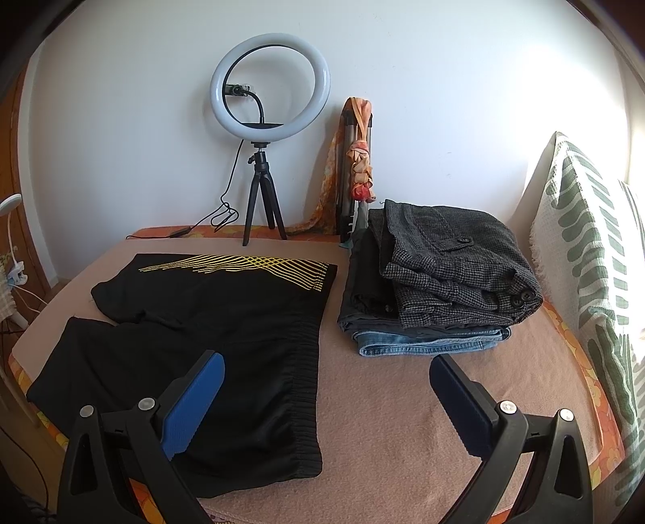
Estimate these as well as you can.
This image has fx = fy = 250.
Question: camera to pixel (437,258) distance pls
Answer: 0.250 m

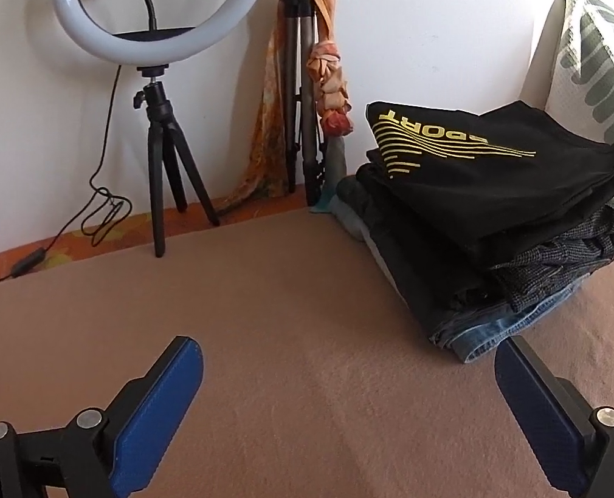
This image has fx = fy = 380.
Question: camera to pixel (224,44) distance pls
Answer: 0.446 m

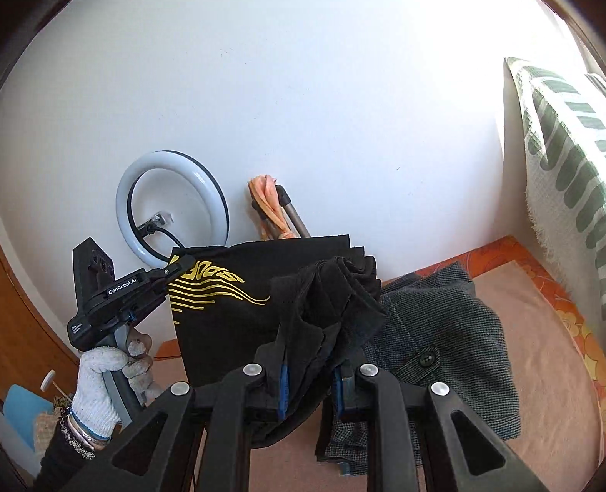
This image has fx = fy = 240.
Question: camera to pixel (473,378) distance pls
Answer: 0.147 m

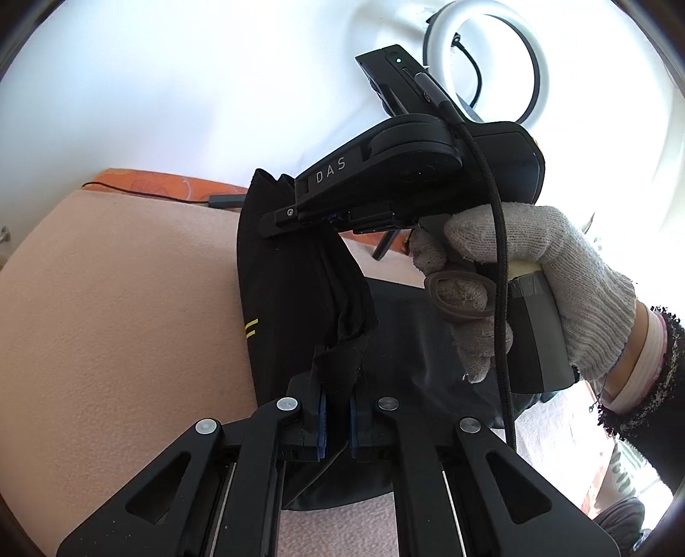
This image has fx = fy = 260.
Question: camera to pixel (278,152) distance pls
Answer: 0.372 m

